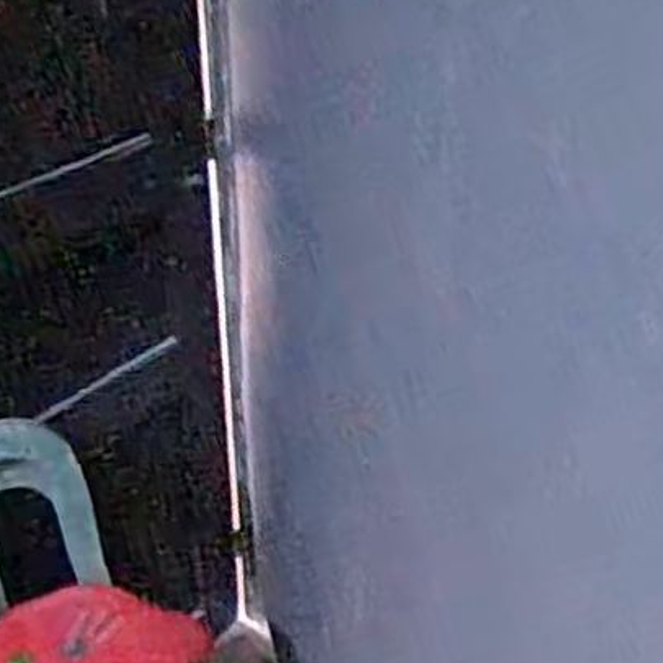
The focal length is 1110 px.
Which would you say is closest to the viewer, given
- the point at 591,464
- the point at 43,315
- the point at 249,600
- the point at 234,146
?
the point at 43,315

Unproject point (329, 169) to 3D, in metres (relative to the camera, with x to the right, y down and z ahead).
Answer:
(-0.003, -0.310, 2.148)

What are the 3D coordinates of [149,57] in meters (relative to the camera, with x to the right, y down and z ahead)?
(-0.316, -0.478, 2.010)

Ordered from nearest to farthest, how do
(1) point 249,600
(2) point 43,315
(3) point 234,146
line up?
(2) point 43,315 < (3) point 234,146 < (1) point 249,600

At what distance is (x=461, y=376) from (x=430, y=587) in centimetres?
45.1

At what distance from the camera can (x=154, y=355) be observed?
1953 mm

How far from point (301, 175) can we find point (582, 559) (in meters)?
0.923

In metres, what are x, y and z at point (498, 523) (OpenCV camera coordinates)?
(0.345, 0.396, 2.249)

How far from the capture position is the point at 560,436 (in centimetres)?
232.5

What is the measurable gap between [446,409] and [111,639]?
89.9 centimetres

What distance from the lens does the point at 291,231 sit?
221.5cm

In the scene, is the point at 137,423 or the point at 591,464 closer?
the point at 137,423

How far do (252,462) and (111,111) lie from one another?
2.685ft

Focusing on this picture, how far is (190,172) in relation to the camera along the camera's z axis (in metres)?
1.887

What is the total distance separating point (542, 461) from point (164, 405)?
0.808m

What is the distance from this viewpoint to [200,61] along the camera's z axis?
1.993 metres

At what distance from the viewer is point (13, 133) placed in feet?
6.210

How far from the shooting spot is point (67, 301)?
182.9 centimetres

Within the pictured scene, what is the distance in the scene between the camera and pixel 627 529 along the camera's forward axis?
7.141 feet

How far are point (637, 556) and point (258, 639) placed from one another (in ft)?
2.945

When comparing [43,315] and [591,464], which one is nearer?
[43,315]

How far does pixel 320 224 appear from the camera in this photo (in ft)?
7.374

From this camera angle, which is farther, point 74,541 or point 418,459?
point 418,459
